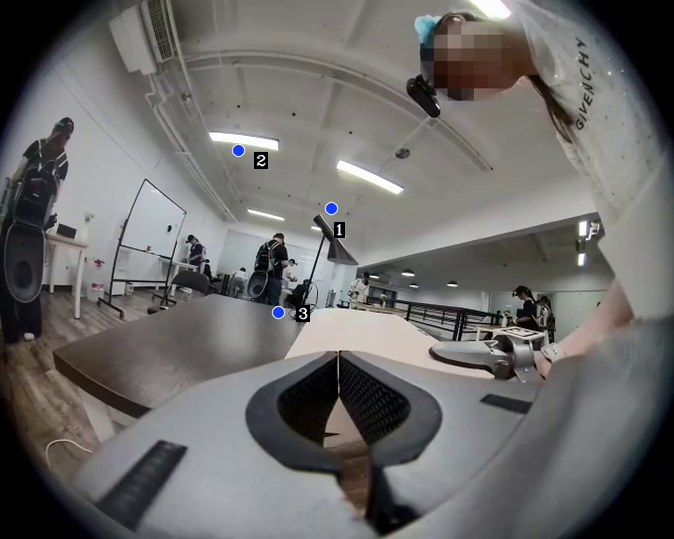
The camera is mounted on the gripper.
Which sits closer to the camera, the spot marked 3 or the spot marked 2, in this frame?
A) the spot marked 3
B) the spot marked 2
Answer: A
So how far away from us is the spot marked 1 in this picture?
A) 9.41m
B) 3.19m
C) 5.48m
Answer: C
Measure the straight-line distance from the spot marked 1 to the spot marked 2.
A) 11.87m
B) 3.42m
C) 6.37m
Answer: B
